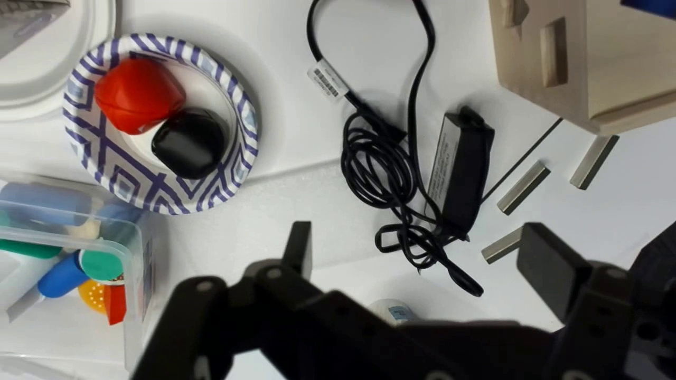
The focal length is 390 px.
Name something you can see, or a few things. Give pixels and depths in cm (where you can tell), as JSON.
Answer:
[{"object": "flat whitish sheet", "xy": [247, 233], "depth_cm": 39.9}, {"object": "black cable", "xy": [377, 169]}, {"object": "patterned bowl", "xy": [240, 158], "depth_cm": 32.9}]

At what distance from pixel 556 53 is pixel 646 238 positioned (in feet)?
1.019

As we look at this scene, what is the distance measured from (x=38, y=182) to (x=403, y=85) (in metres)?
0.338

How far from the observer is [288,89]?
13.13 inches

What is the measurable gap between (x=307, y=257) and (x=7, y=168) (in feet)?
1.183

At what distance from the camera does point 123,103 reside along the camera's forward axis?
27.7 centimetres

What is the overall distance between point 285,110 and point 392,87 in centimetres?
9.5

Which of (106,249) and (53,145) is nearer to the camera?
(106,249)

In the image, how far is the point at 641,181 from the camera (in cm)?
39.8

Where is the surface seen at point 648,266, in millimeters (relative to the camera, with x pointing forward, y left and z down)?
(458, -363, 89)

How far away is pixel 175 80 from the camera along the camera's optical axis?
0.311m

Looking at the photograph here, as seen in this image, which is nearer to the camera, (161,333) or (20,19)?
(161,333)

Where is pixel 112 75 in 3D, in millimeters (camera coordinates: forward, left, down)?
(279, 164, -84)

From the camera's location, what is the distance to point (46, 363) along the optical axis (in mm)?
464

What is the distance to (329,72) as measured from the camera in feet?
1.076

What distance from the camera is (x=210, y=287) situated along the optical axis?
10.6cm

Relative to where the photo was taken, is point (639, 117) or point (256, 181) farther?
point (256, 181)

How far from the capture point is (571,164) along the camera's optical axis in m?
0.385
